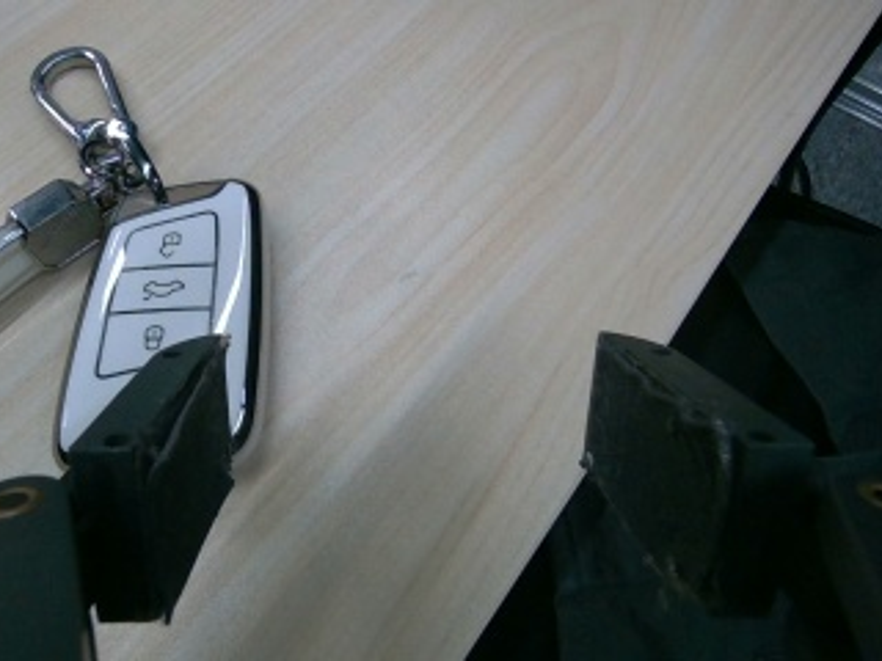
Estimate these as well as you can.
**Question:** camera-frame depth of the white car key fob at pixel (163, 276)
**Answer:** 0.126 m

